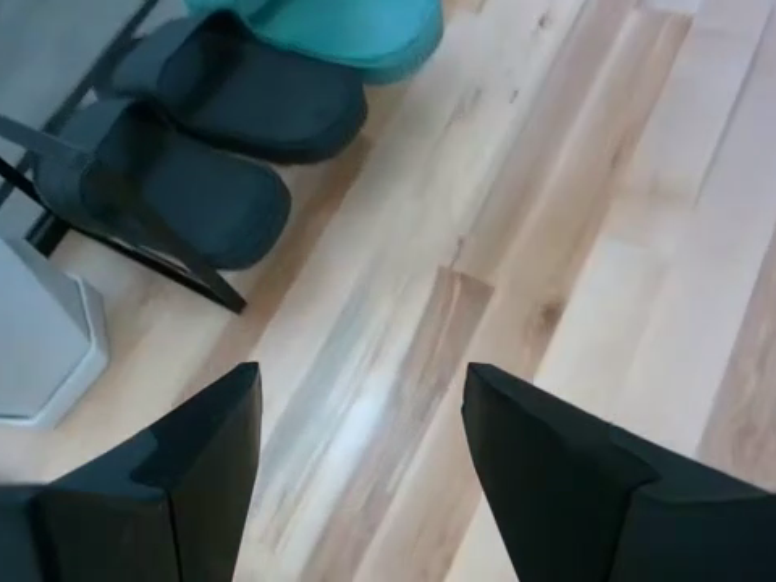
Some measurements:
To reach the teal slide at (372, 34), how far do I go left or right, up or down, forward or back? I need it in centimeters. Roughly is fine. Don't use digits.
right three centimetres, up ten centimetres, forward thirty-one centimetres
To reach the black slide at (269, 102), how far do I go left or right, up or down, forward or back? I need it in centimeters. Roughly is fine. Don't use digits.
left five centimetres, up six centimetres, forward thirty centimetres
